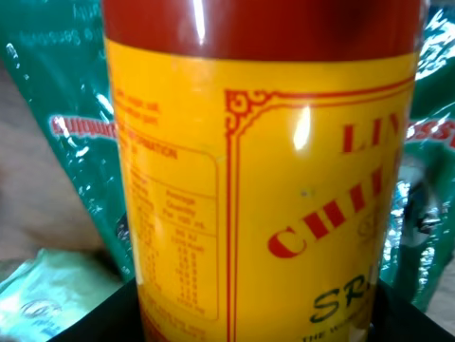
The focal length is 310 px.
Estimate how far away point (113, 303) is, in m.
0.068
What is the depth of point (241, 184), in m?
0.050
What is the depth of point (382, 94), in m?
0.052
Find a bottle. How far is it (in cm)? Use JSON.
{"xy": [263, 85], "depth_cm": 4.6}
